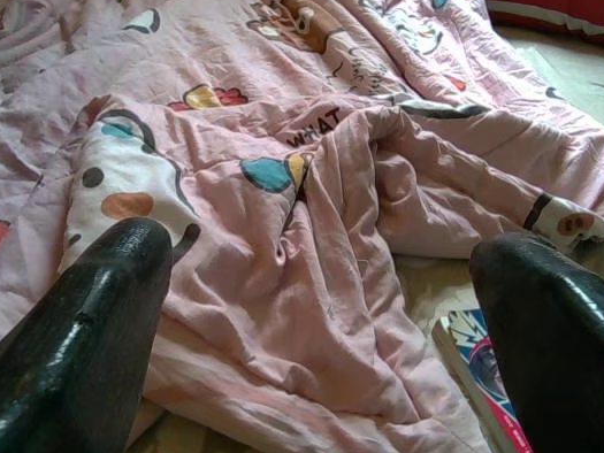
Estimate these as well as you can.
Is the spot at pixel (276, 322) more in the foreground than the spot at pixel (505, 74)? yes
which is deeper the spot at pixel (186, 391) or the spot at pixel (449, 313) the spot at pixel (449, 313)
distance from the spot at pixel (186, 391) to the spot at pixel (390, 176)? 0.248 m
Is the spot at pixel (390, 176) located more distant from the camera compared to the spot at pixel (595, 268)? no
